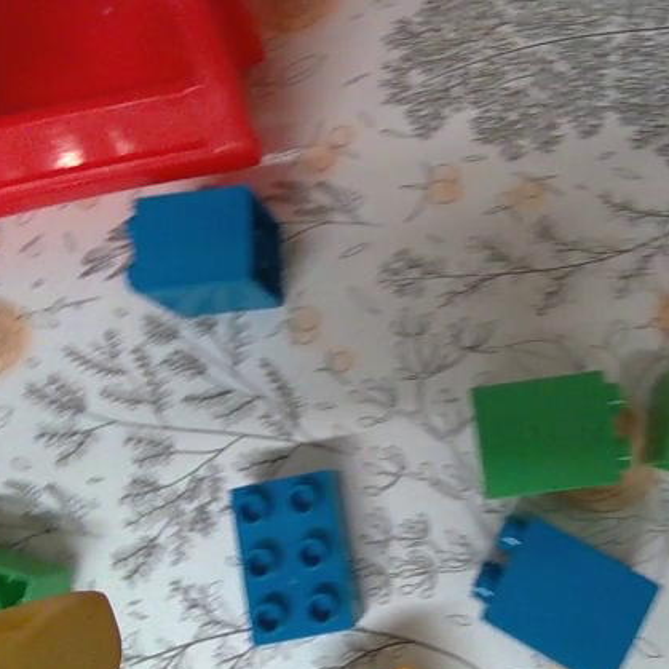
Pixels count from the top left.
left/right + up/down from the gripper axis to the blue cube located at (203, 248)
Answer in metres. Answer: 0.067m to the left / 0.028m up
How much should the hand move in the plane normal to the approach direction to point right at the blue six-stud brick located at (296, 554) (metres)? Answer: 0.037m to the left / 0.052m down
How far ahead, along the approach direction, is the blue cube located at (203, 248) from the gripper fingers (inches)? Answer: 4.8in
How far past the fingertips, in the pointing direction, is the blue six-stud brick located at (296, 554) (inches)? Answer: 3.0in
